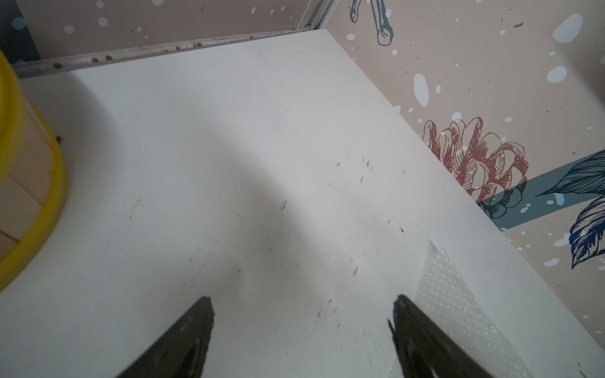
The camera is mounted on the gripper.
the bubble wrap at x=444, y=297 L/R of the jaws:
right
distance camera to the bubble wrap:
10.8 inches
